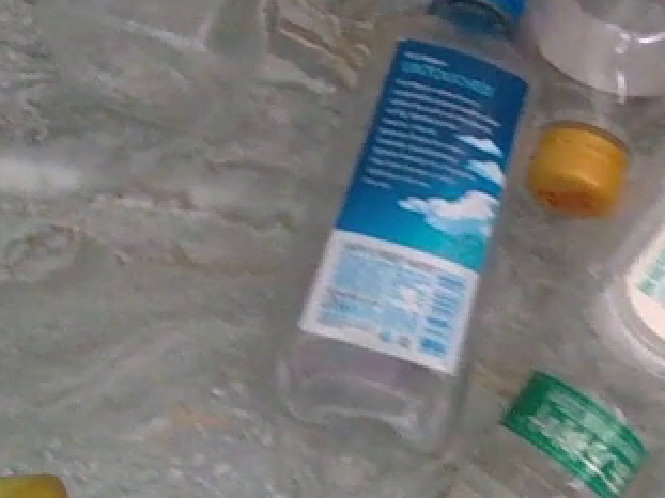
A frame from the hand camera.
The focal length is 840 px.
camera-to-point (x=298, y=30) minus camera-to-red-label bottle at (x=631, y=9)? 2.4 inches
At what distance from the camera does the blue-label bottle at (x=413, y=206) appear? 8.8 inches
Determine whether point (x=642, y=206) is located at a distance greater than 21 inches from the camera. no
What is the Euclidean distance between the red-label bottle at (x=631, y=9) and the blue-label bottle at (x=413, y=206)? 3.8 inches
Quick check: how far is point (x=298, y=30) from point (x=88, y=251)? 4.1 inches
